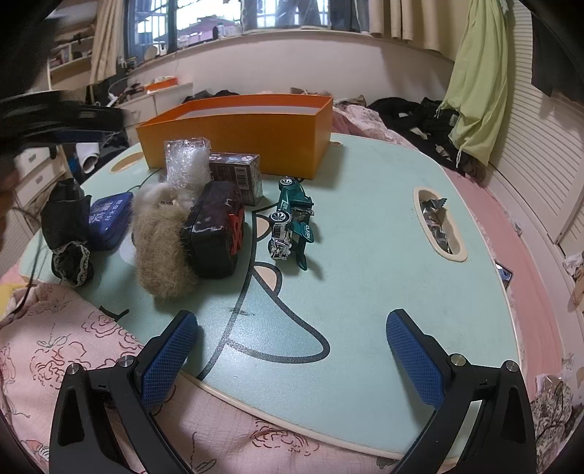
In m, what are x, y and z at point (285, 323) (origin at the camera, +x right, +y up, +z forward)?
(-0.006, -0.043, 0.126)

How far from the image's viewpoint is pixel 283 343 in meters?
0.117

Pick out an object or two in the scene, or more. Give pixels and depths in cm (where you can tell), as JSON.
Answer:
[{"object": "small dark carton", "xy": [241, 175], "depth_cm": 18.0}, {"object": "beige fluffy toy", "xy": [161, 247], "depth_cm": 11.8}, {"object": "pink flowered quilt", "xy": [54, 346]}, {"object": "blue tin", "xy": [108, 218], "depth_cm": 16.4}, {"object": "green toy car", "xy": [292, 222]}, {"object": "green garment", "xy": [475, 80]}]

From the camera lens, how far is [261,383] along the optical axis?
0.331 ft

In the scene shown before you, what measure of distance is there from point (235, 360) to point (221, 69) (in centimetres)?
148.3

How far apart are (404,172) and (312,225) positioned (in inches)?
6.59

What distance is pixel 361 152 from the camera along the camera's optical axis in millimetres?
298

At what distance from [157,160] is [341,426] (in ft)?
1.171

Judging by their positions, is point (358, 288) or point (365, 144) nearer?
point (358, 288)

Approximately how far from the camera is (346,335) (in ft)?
0.393

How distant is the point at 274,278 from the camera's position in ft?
0.488

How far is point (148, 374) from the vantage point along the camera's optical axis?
0.208ft

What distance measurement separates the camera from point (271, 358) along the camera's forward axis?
11.1 centimetres

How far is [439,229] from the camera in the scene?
0.608 ft

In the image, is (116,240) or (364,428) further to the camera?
(116,240)

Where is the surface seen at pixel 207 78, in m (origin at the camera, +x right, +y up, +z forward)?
(-0.532, 1.022, 1.000)

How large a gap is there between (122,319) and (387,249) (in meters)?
0.204

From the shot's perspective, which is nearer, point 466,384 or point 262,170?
point 466,384
